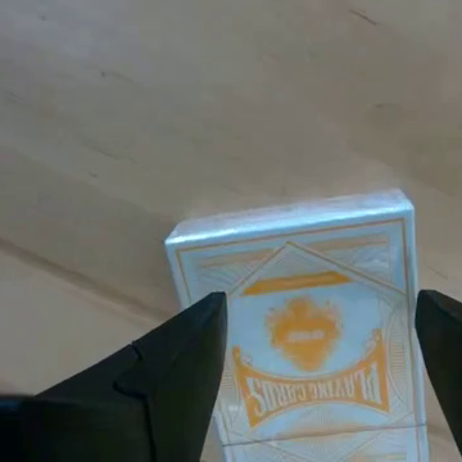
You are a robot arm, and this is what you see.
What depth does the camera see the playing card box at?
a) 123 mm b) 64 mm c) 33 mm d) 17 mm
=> a)
